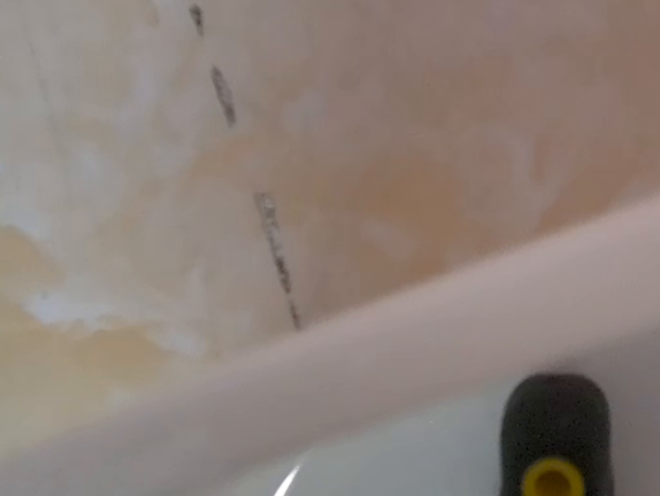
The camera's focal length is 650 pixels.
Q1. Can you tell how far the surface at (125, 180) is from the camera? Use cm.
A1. 12.2 cm

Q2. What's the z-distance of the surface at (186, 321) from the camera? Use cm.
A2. 12.0 cm

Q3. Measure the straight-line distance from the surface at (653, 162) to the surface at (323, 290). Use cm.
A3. 5.5 cm

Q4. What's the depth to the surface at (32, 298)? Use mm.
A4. 131 mm

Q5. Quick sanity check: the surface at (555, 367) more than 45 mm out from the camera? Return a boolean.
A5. true

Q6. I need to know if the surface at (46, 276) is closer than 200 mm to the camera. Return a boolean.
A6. true

